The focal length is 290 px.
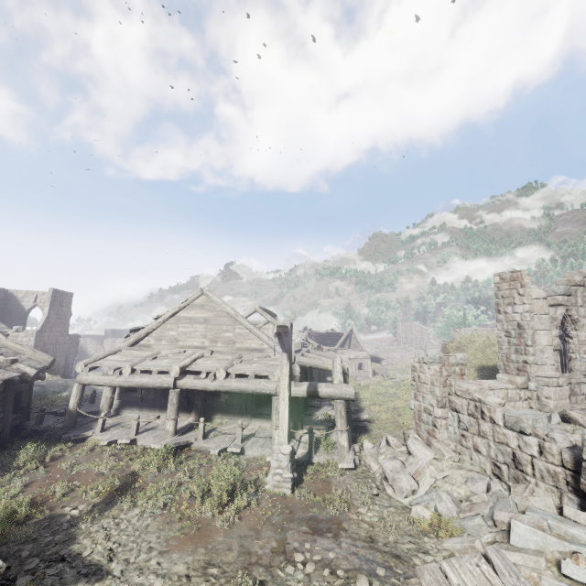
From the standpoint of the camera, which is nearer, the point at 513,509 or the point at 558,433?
the point at 513,509

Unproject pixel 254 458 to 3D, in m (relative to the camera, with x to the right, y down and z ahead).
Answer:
(-1.40, 5.95, 10.55)

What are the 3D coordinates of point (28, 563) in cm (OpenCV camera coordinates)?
(-510, 522, 565)

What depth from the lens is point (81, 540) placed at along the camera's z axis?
6.29m

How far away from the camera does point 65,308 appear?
30078 mm

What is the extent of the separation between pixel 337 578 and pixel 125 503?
553 cm

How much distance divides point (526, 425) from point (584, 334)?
933cm

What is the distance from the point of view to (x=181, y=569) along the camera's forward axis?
18.4 ft

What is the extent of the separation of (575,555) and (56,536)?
10.4 meters

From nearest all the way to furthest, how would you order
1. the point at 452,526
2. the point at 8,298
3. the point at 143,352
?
the point at 452,526 < the point at 143,352 < the point at 8,298

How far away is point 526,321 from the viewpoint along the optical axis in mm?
11586

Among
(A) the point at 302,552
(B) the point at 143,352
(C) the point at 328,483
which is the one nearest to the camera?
(A) the point at 302,552

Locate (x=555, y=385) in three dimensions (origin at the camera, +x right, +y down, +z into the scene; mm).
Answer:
(9730, 3413, 10867)

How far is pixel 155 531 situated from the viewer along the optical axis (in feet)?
21.7

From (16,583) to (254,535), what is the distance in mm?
4256

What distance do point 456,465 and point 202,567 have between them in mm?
7091

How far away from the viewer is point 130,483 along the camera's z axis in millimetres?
8617

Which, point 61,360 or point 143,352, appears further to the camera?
point 61,360

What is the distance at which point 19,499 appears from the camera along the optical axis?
7.72m

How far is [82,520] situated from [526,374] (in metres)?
14.9

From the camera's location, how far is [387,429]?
1308cm

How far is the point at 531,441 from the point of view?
7.25 metres

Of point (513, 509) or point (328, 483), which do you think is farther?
point (328, 483)
